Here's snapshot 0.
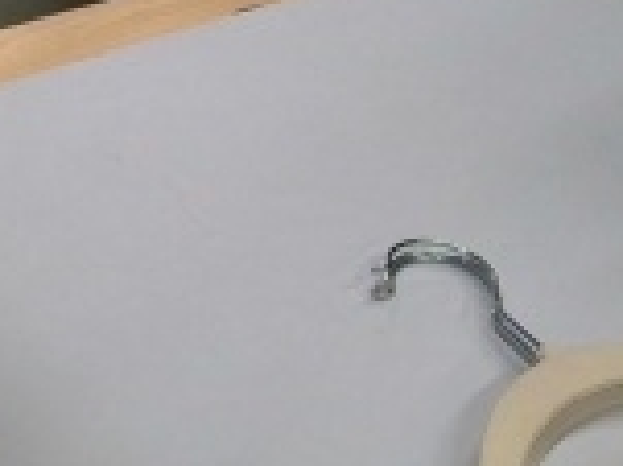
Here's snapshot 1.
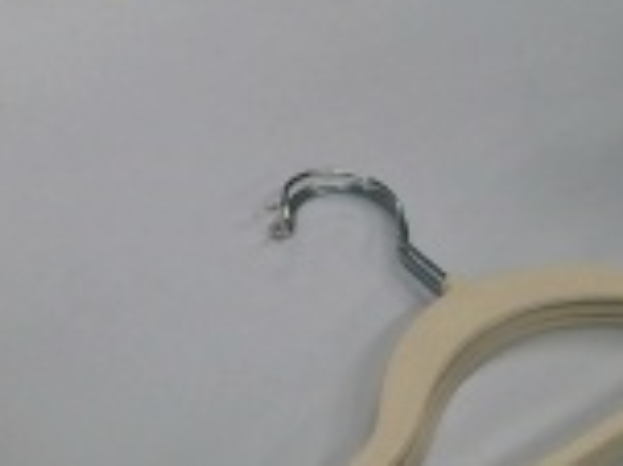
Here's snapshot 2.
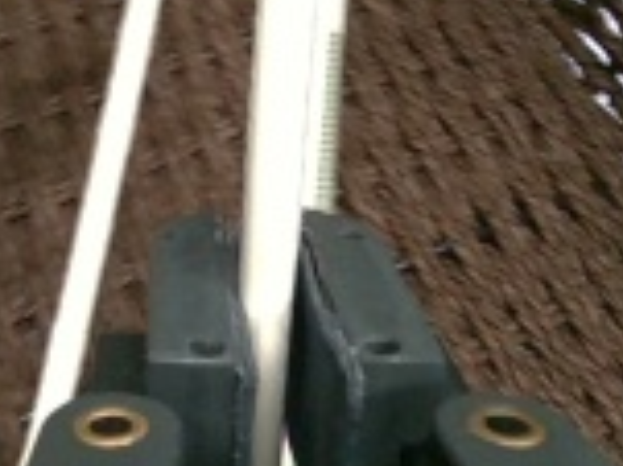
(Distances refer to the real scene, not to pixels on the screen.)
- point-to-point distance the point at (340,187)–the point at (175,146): 44 mm
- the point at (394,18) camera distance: 264 mm
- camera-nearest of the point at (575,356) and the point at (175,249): the point at (175,249)
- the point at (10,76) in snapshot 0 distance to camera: 522 mm
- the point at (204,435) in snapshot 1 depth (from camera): 285 mm
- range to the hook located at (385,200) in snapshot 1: 378 mm
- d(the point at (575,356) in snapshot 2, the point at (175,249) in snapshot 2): 153 mm
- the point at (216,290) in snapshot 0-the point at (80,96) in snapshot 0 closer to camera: the point at (216,290) in snapshot 0
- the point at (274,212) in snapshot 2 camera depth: 90 mm
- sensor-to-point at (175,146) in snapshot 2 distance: 232 mm
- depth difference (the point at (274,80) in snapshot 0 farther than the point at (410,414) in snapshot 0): 180 mm
